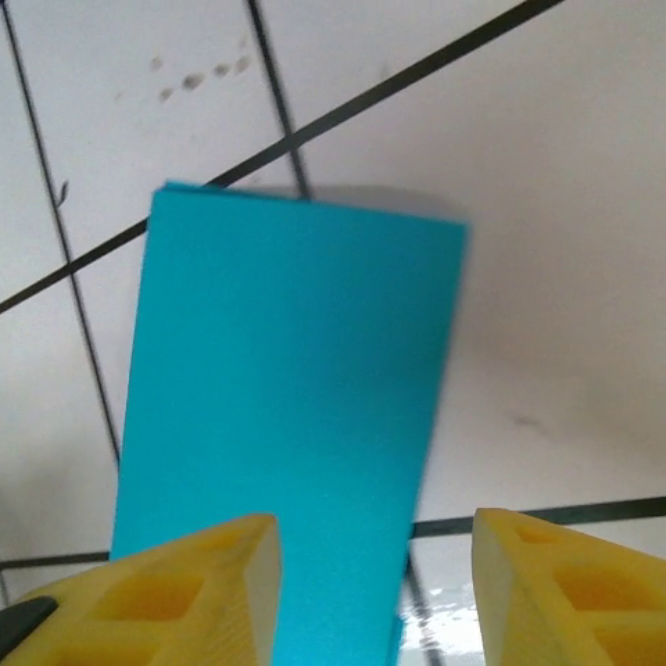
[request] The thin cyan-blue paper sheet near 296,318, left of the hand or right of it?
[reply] left
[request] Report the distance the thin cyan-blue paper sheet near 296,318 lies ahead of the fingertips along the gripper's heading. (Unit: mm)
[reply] 56
